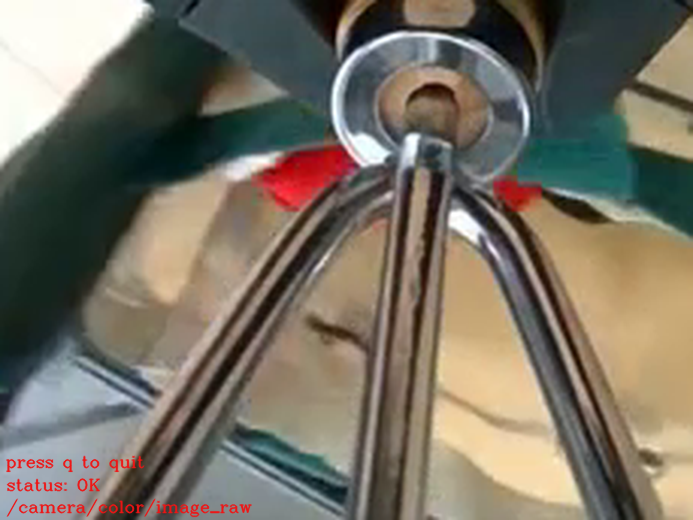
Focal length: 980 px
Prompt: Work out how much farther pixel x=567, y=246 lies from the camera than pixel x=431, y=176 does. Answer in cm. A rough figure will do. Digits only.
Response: 19

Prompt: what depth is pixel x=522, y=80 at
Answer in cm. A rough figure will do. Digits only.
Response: 8

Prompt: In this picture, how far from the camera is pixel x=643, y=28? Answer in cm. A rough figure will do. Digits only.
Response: 7

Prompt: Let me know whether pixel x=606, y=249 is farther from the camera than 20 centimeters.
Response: Yes.

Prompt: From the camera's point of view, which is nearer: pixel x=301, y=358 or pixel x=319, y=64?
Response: pixel x=319, y=64

